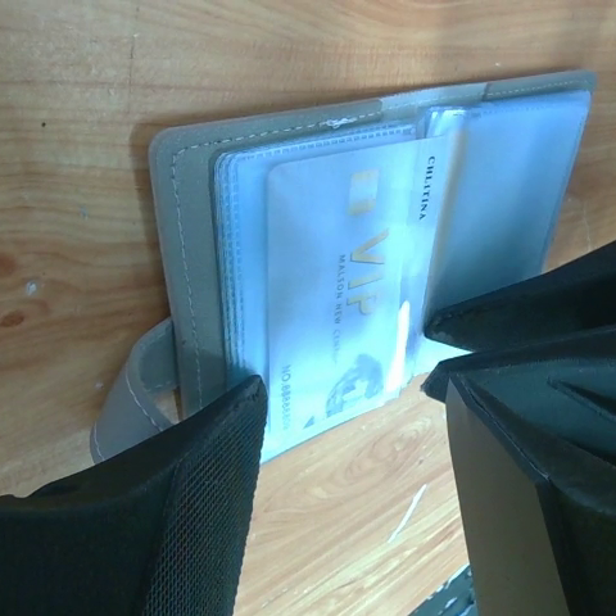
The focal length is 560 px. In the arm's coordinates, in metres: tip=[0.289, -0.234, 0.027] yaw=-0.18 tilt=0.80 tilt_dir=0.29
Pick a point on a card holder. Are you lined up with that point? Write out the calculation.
Card holder: at (263, 179)
Spot straight below the gripper: (320, 359)
Offset right in the image ≈ -0.016 m
Offset up in the image ≈ 0.056 m
Image right, in the arm's axes = (cos(yaw), sin(yaw)) = (cos(-0.18), sin(-0.18)) = (0.984, -0.179)
Image up, in the arm's axes = (-sin(yaw), cos(yaw)) = (0.179, 0.984)
Move = offset right × image right + offset up × image up = -0.016 × (0.984, -0.179) + 0.056 × (0.179, 0.984) = (-0.006, 0.058) m
Goal = tip + move = (0.289, -0.234) + (-0.006, 0.058) = (0.283, -0.176) m
Length of the move = √((-0.006)² + 0.058²) = 0.058 m
Lined up (within 0.02 m)? 0.058 ≥ 0.02, so no
